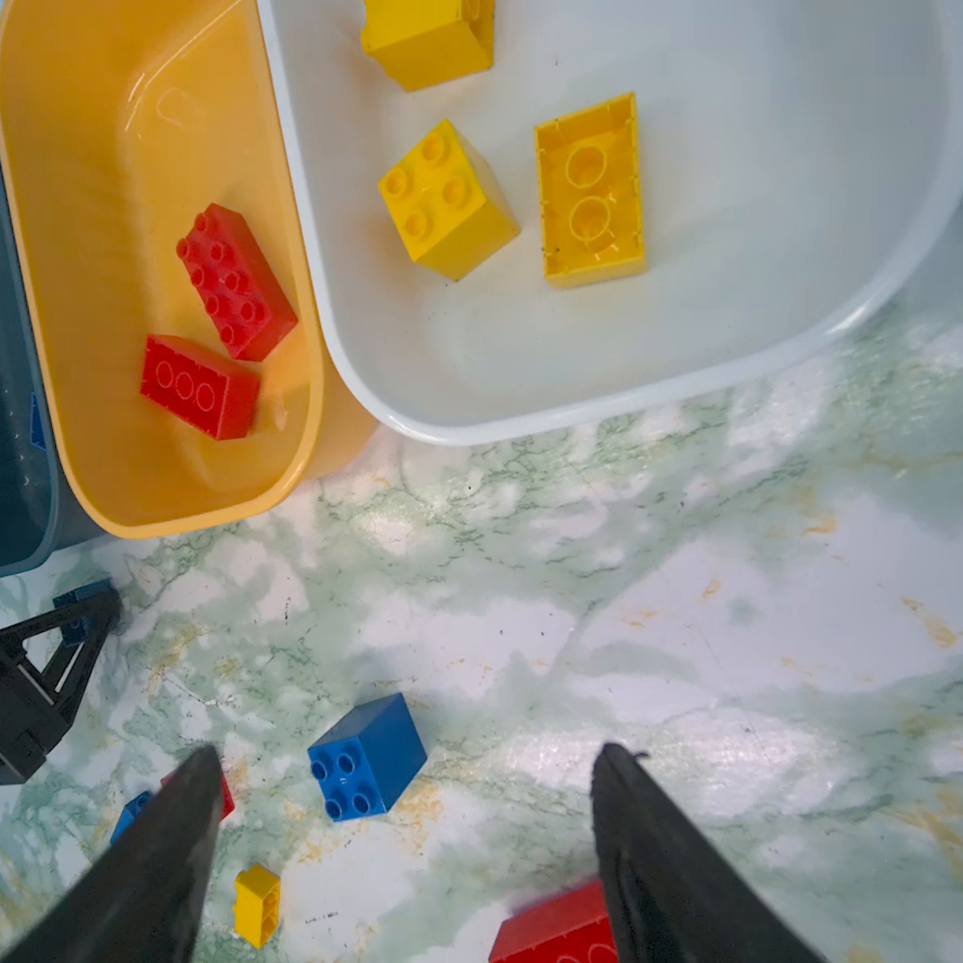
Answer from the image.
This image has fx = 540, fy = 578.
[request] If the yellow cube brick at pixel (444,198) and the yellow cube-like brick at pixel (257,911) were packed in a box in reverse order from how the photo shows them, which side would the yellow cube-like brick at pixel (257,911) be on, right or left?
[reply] right
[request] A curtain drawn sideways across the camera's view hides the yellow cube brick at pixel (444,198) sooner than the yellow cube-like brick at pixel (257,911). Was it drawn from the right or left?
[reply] right
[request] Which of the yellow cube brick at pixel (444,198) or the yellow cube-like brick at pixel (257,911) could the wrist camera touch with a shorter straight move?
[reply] the yellow cube brick
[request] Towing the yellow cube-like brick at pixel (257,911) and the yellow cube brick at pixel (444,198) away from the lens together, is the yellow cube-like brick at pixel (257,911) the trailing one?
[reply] no
